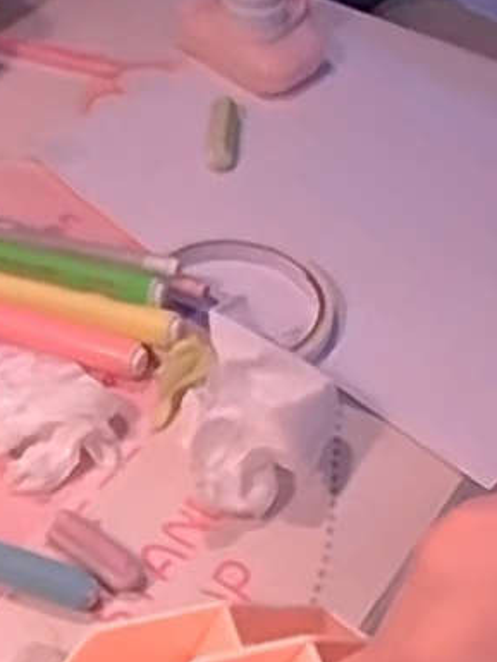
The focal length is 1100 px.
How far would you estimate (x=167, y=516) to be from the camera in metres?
0.43

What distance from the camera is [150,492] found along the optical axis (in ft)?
1.42

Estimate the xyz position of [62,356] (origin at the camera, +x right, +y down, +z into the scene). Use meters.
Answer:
(-0.081, 0.011, 0.475)

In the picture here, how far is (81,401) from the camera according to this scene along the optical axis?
435 mm

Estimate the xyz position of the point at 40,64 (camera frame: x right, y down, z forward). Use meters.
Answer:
(-0.116, -0.147, 0.616)

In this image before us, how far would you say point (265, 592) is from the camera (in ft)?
1.34

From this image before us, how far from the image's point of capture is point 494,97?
2.019 feet

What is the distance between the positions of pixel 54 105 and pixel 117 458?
229 mm

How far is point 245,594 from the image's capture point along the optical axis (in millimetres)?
406

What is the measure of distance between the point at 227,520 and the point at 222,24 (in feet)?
0.98

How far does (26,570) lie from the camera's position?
1.307 feet

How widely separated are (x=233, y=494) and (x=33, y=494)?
80 mm

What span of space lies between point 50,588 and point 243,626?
0.11m

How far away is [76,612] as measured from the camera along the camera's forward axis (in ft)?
1.29

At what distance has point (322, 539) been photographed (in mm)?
422

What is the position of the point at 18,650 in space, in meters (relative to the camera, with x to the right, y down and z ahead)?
(-0.082, 0.114, 0.384)
